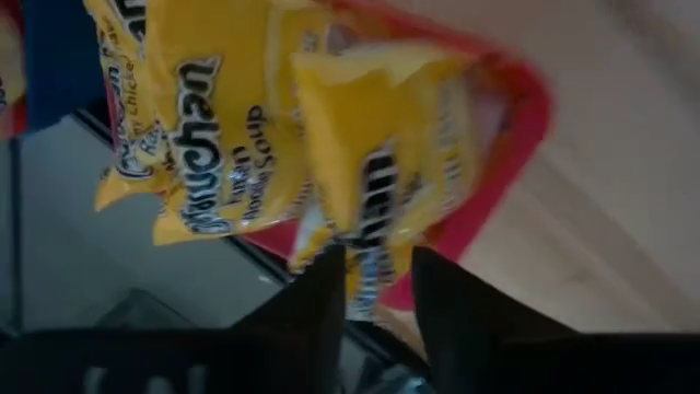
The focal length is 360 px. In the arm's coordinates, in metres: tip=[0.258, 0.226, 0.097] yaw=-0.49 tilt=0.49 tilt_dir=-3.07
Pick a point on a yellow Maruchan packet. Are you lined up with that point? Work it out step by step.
Yellow Maruchan packet: at (220, 113)
Going straight down, the gripper lands at: (450, 140)
Error right in the image ~ -0.059 m
Error up in the image ~ 0.036 m
Image right, in the arm's axes = (cos(yaw), sin(yaw)) = (cos(-0.49), sin(-0.49)) = (0.882, -0.471)
Image up, in the arm's axes = (-sin(yaw), cos(yaw)) = (0.471, 0.882)
Move = error right * image right + error up * image up = -0.059 * (0.882, -0.471) + 0.036 * (0.471, 0.882) = (-0.035, 0.060) m
New position = tip + move = (0.258, 0.226) + (-0.035, 0.060) = (0.223, 0.286) m
Length of the move = sqrt((-0.035)**2 + 0.060**2) = 0.069 m
Lined up (within 0.02 m)? 0.069 >= 0.02, so no
